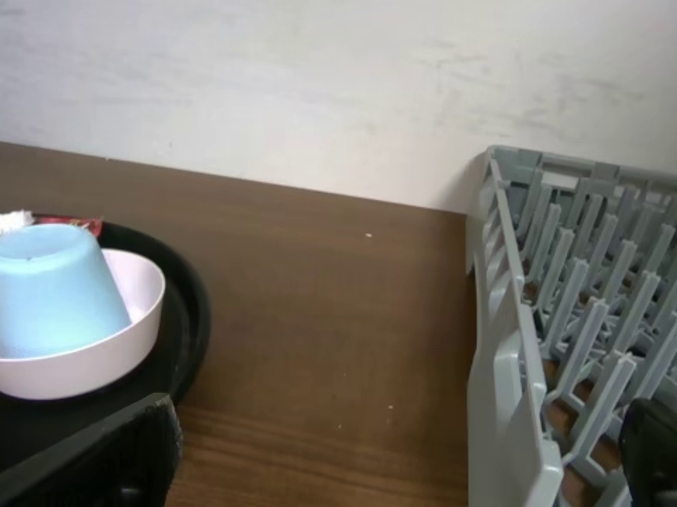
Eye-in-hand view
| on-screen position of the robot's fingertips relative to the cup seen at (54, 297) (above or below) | below |
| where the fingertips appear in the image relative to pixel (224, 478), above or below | above |
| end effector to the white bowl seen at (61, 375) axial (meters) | 0.142 |
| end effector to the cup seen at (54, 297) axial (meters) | 0.156 |
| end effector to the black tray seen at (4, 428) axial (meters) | 0.125 |
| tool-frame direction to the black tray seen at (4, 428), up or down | down |
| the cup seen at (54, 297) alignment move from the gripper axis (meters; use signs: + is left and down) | [0.199, 0.063] |
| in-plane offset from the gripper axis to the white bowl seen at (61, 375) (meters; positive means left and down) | [0.199, 0.108] |
